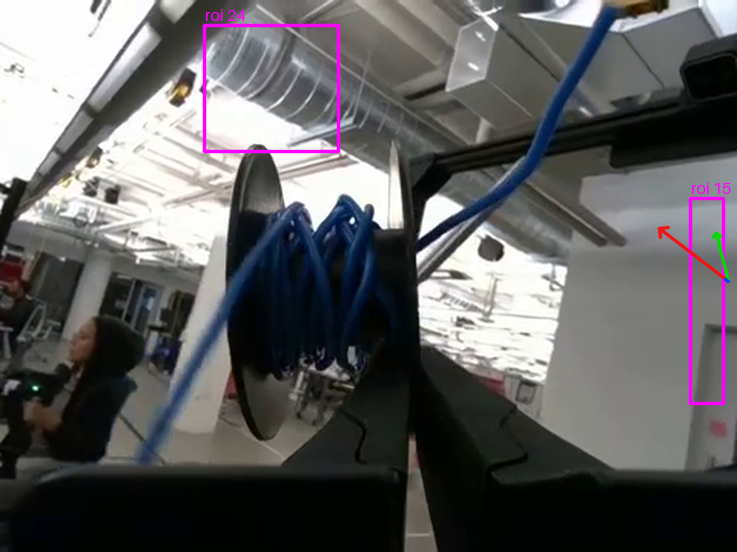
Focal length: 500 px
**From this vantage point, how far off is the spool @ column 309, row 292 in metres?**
The depth is 0.11 meters.

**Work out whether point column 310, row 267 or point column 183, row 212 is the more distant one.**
Point column 183, row 212 is the farther one.

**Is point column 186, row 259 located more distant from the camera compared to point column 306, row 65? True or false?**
true

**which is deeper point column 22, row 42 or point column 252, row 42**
Point column 22, row 42.

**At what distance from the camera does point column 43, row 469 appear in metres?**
1.81 meters or so.

